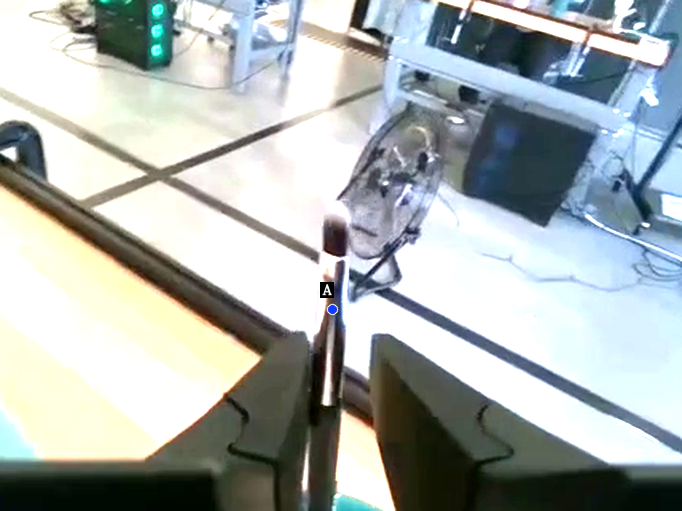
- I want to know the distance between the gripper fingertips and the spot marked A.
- 18 millimeters
